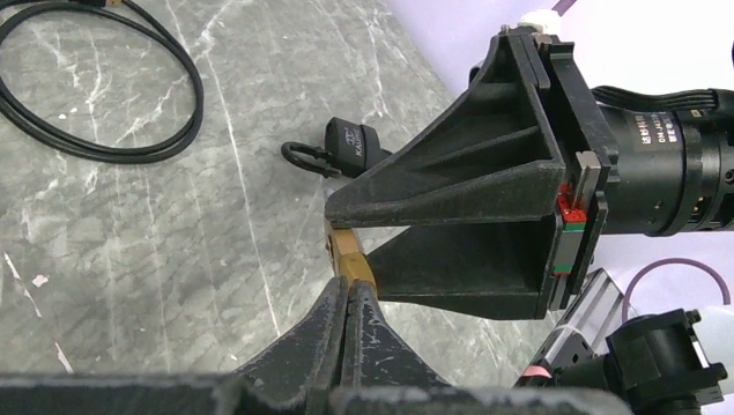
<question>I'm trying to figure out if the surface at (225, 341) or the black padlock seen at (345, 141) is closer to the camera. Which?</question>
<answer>The surface at (225, 341) is closer.</answer>
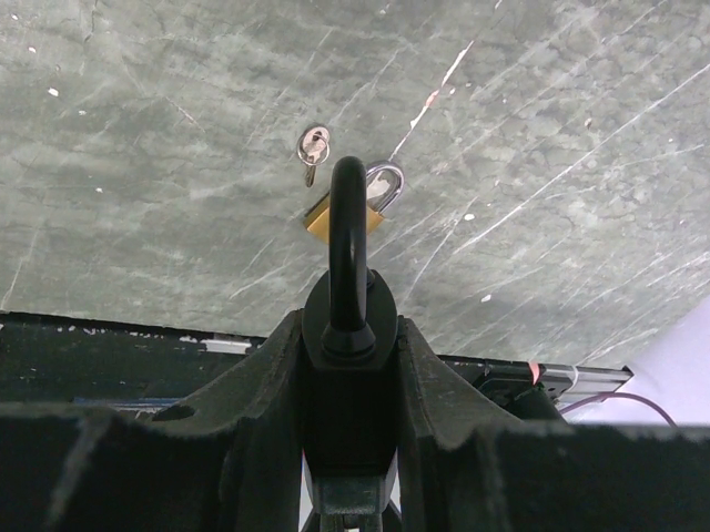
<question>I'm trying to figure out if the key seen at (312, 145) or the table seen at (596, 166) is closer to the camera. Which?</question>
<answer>The key is closer.</answer>
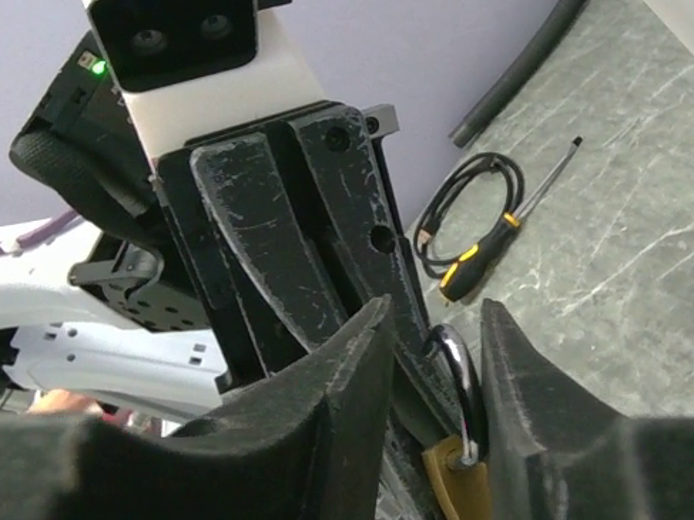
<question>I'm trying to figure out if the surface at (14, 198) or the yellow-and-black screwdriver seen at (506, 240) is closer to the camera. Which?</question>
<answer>The yellow-and-black screwdriver seen at (506, 240) is closer.</answer>
